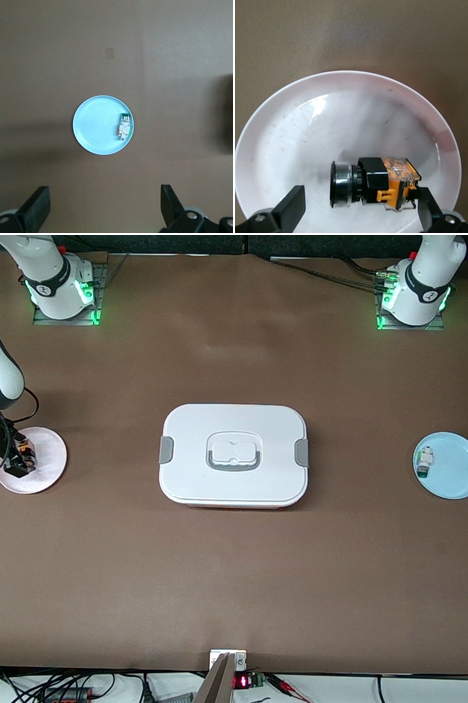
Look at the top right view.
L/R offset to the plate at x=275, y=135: Left by 7.2 cm.
